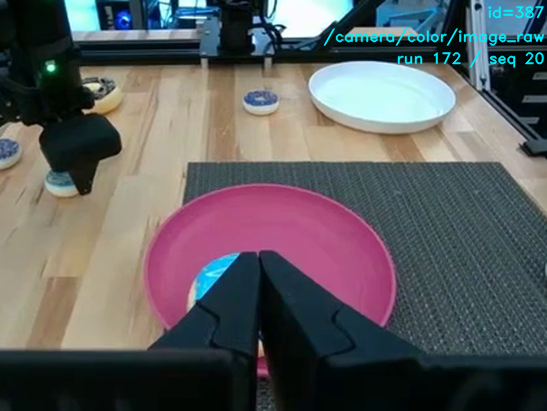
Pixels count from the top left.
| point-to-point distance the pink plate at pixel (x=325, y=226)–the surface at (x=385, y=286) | 0.09 m |
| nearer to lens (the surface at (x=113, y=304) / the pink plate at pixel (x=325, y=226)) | The surface at (x=113, y=304) |
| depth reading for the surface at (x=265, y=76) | 0.69 m |
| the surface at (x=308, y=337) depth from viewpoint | 0.06 m |
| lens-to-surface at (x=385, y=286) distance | 0.33 m |
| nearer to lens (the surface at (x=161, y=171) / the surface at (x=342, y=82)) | The surface at (x=161, y=171) |
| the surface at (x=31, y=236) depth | 0.38 m |
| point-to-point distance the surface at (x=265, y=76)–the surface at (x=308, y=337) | 0.66 m |
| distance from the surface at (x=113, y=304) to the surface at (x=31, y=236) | 0.12 m |
